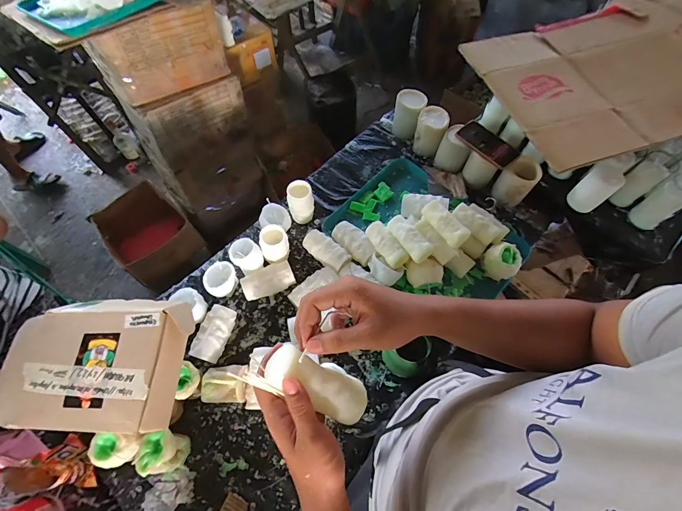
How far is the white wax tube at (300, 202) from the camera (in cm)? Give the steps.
Edges: (296, 180), (305, 224)
Physical size ≈ 11.5 cm
Apparent size = sqrt((305 - 296)^2 + (224 - 180)^2) = 45 px
Focal length ≈ 330 px
Depth = focal length * physical size / apparent size = 330 * 11.5 / 45 = 84.3 cm
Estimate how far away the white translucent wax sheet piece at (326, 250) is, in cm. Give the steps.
Edges: (306, 234), (343, 265)
Physical size ≈ 12.0 cm
Apparent size = sqrt((343 - 306)^2 + (265 - 234)^2) = 48 px
Depth = focal length * physical size / apparent size = 330 * 12.0 / 48 = 82.5 cm
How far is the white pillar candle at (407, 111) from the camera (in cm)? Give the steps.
Edges: (416, 89), (395, 137)
Physical size ≈ 15.4 cm
Apparent size = sqrt((416 - 395)^2 + (137 - 89)^2) = 52 px
Depth = focal length * physical size / apparent size = 330 * 15.4 / 52 = 97.7 cm
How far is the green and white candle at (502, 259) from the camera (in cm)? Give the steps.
Edges: (481, 261), (522, 261)
Physical size ≈ 9.7 cm
Apparent size = 522 - 481 = 41 px
Depth = focal length * physical size / apparent size = 330 * 9.7 / 41 = 78.1 cm
